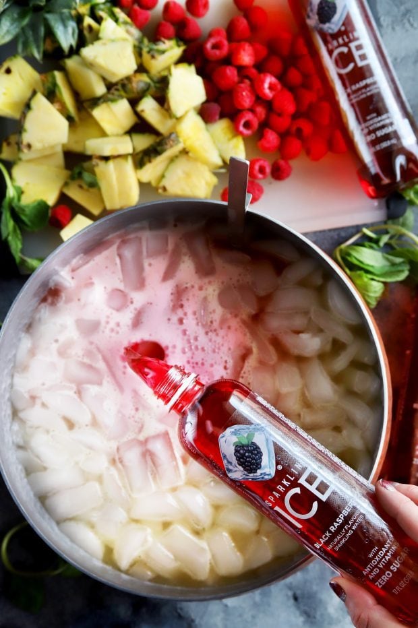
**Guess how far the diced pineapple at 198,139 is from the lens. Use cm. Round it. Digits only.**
82

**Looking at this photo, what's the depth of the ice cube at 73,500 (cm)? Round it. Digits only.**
77

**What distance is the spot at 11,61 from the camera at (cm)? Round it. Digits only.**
81

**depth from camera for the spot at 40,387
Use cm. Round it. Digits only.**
78

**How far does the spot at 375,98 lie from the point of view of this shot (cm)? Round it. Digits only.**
81

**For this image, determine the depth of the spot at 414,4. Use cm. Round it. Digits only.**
86

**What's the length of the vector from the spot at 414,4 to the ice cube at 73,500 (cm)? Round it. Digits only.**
48

